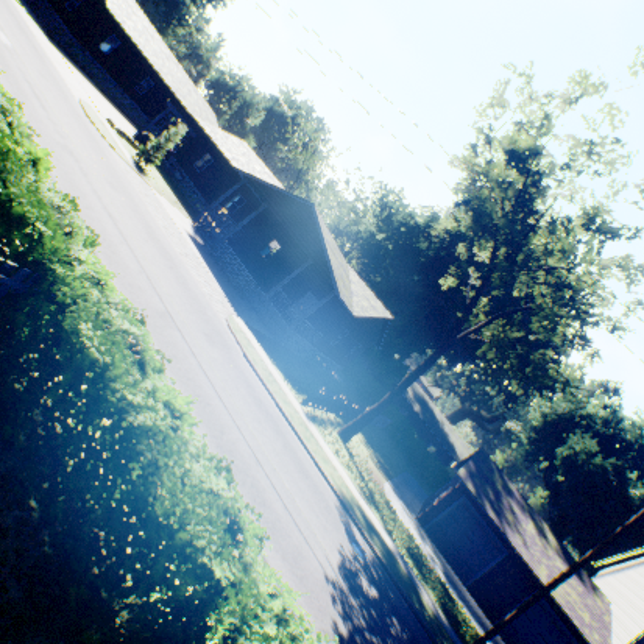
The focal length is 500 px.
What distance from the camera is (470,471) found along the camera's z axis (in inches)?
1172

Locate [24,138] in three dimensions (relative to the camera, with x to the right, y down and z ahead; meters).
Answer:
(-5.07, -3.15, 8.16)

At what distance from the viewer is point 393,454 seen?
42.8m

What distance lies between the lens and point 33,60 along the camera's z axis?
22488 mm

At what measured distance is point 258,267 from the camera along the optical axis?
3555 centimetres

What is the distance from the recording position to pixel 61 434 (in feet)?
18.3

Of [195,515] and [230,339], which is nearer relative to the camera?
[195,515]

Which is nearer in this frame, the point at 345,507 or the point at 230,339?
the point at 345,507

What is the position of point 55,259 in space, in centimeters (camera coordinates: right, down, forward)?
(-343, -82, 631)

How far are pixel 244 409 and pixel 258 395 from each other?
2.53 meters

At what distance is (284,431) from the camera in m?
17.4

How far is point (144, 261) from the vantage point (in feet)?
53.0

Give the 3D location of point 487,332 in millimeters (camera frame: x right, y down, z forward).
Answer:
(9445, 508, 28877)

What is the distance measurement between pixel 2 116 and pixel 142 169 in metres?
22.6

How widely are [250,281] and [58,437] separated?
2474 cm

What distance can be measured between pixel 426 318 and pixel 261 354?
34524 millimetres

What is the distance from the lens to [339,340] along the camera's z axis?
1422 inches

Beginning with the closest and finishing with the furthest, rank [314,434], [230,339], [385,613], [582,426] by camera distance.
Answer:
[385,613], [230,339], [314,434], [582,426]

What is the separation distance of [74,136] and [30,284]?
15.9 meters

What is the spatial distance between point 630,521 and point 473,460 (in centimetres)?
1554

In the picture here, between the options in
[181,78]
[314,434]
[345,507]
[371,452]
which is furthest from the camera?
[181,78]

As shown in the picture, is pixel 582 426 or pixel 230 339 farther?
pixel 582 426

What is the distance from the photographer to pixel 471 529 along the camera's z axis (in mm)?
28802
